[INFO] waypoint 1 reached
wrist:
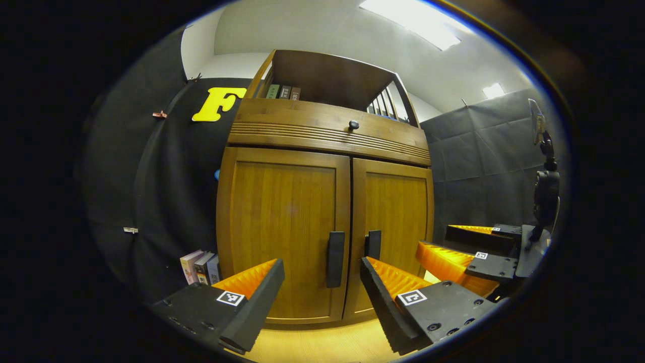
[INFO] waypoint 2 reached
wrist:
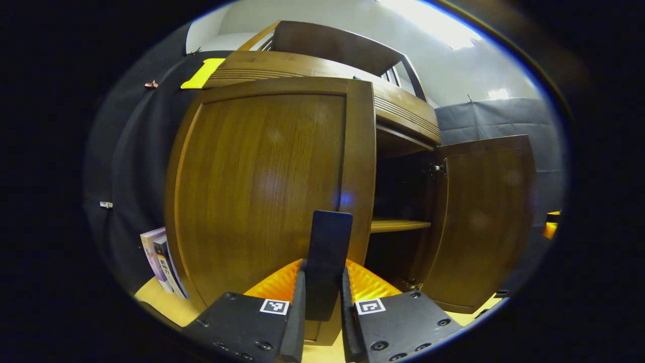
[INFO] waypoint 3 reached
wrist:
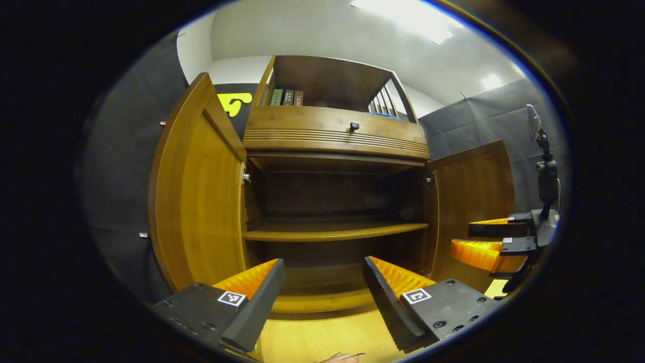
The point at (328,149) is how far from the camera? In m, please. 0.399
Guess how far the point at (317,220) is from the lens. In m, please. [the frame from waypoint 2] 0.120
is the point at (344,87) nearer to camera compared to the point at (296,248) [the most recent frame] no
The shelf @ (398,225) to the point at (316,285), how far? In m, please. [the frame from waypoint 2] 0.294
